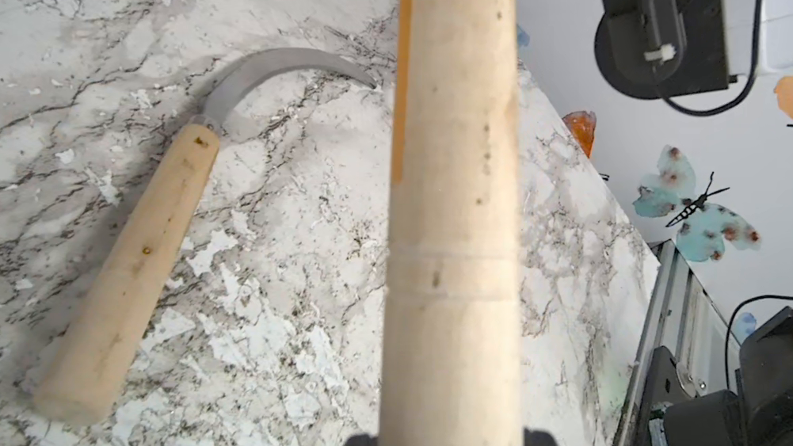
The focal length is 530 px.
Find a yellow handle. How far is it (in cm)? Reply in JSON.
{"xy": [76, 395], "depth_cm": 17.0}
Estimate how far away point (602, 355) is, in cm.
44.3
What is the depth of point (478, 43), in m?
0.080
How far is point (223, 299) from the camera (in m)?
0.244
